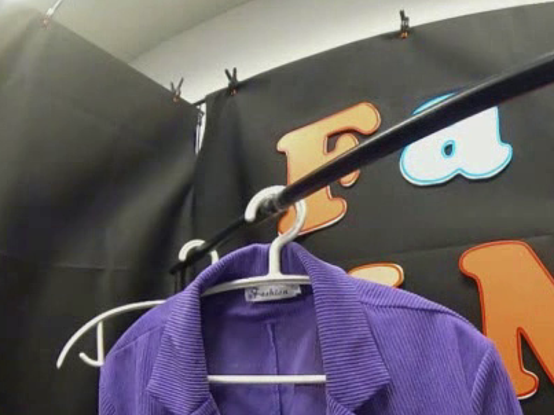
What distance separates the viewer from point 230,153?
52.25 inches

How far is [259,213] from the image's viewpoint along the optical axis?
1.517 ft

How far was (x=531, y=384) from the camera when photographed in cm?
60.2

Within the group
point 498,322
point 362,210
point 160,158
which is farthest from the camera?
point 160,158

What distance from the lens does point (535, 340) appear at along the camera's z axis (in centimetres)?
62.0

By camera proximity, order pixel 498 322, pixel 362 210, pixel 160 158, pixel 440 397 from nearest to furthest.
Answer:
pixel 440 397 → pixel 498 322 → pixel 362 210 → pixel 160 158

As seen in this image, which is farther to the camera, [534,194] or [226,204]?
[226,204]

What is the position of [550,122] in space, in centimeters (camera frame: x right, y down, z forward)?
(50.5, -20.6, 72.1)

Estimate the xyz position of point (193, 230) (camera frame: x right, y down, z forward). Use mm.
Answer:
(-261, 69, 1343)

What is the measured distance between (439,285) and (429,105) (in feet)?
1.491

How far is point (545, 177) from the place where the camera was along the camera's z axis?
696mm

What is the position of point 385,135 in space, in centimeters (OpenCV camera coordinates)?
(7.3, -5.8, 30.2)

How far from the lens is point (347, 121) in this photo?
1041 mm

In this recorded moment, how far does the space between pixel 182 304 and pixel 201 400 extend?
0.107 metres

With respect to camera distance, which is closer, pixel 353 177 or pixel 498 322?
pixel 498 322

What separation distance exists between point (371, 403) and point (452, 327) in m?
0.107

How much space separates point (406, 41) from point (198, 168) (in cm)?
75.2

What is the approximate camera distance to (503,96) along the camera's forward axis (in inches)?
9.34

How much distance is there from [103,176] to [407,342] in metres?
1.214

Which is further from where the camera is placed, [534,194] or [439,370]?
[534,194]

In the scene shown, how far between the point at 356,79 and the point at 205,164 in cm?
56.3

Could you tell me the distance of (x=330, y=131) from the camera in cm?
106.4

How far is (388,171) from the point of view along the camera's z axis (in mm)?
929
